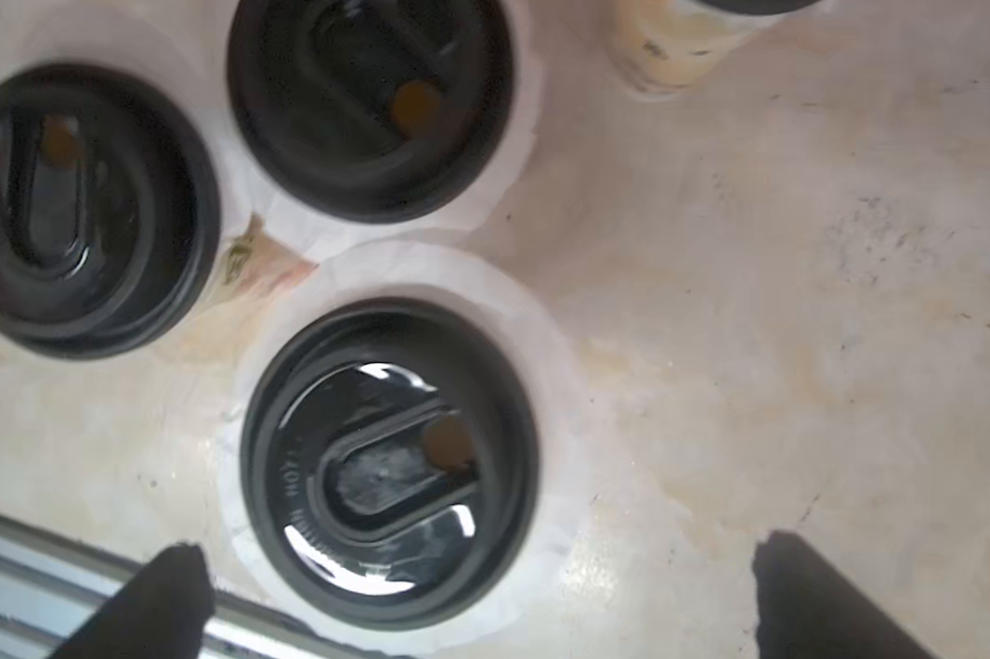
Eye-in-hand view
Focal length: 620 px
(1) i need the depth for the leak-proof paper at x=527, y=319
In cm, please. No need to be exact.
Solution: 19 cm.
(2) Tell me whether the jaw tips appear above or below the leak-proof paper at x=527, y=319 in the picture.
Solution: Below.
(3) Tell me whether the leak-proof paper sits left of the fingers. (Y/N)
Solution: N.
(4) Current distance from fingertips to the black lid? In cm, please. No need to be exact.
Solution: 9 cm.
